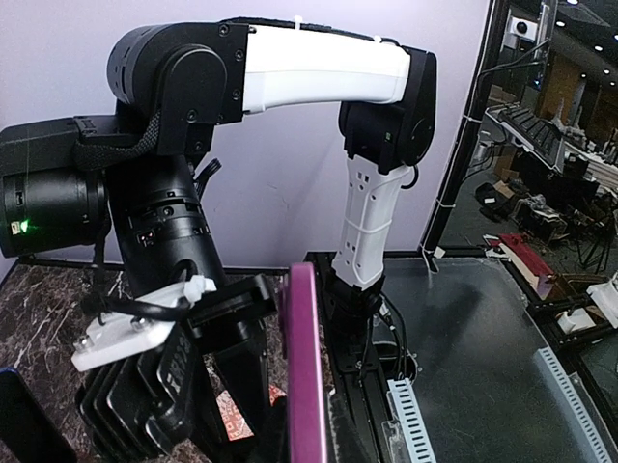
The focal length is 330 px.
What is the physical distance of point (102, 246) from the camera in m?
0.18

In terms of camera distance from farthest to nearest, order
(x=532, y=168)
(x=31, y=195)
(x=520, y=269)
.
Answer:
(x=532, y=168)
(x=520, y=269)
(x=31, y=195)

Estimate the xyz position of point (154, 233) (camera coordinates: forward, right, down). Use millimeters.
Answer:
(164, -78, 1)

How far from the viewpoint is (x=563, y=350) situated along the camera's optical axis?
54.6 centimetres

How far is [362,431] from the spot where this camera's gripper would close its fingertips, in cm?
41.2

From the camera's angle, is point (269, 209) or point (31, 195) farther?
point (269, 209)

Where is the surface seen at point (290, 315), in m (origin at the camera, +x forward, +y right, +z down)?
(0.086, -0.003, 0.022)

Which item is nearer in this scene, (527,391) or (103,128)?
(103,128)

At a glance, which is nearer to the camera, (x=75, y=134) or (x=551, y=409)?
(x=75, y=134)

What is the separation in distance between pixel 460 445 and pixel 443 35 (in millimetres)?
700

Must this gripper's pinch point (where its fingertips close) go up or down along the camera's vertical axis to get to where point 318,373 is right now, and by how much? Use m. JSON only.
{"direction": "up", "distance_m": 0.021}

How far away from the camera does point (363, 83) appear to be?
244 mm

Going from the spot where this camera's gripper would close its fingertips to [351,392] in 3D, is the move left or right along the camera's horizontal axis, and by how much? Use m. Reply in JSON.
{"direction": "right", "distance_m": 0.075}

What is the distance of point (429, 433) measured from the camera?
1.366 feet

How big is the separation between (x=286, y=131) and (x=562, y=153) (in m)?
0.63

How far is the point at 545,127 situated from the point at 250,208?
0.74m

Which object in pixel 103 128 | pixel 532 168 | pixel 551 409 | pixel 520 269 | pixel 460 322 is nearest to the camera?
pixel 103 128

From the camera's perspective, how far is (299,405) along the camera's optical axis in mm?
66

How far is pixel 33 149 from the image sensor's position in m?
0.12

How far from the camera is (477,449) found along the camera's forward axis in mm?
387

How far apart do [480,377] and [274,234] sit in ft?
1.68

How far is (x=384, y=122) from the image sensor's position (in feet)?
1.03

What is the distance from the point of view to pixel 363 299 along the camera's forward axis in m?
0.47

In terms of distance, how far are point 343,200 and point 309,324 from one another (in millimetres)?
619

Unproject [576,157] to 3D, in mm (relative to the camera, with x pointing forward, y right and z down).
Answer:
(2644, 2967, -808)

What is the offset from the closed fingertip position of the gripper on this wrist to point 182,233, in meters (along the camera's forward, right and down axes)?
(0.078, -0.066, -0.053)

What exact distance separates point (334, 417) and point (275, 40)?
19.1 cm
